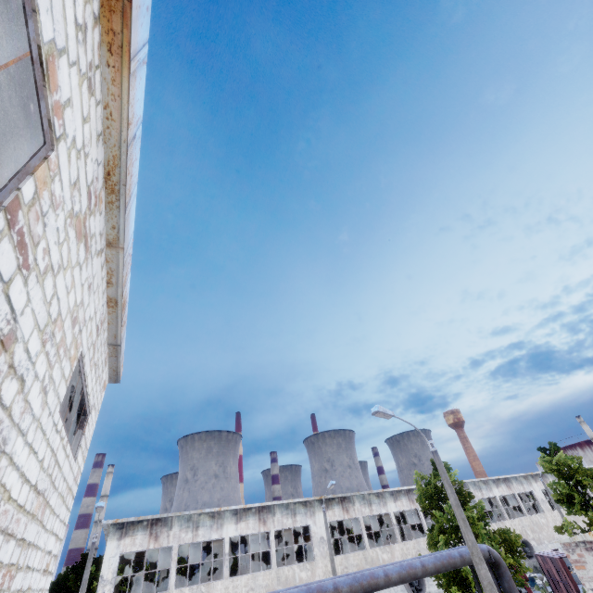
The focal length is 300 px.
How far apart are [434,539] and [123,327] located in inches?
742

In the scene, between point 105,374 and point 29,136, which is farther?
point 105,374

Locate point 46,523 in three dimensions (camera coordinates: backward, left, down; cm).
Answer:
(-487, 410, 373)

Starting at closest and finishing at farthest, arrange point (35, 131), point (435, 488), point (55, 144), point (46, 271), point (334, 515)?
point (35, 131), point (55, 144), point (46, 271), point (435, 488), point (334, 515)

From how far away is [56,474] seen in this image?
16.0 feet

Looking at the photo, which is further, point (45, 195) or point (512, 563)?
point (512, 563)

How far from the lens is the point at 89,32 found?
3.00 metres

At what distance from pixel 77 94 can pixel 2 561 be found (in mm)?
5082

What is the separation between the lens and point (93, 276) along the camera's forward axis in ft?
16.1

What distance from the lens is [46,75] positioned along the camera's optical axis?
7.71 ft

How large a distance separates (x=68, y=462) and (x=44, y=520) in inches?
40.0

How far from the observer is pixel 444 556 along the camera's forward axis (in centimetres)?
1242

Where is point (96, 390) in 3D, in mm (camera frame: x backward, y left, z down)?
(-7215, 4859, 2288)

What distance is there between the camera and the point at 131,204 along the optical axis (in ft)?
17.4

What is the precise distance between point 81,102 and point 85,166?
2.40 ft

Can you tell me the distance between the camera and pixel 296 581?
2520 cm

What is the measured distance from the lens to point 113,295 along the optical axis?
6309 mm

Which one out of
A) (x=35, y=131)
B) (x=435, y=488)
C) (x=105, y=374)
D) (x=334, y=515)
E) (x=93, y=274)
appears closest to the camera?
(x=35, y=131)

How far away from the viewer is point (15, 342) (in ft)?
8.68

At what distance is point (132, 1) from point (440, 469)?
48.3ft

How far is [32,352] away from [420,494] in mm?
20374

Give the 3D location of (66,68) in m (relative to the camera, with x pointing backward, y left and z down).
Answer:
(-2.65, 2.06, -2.04)

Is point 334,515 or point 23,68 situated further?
point 334,515
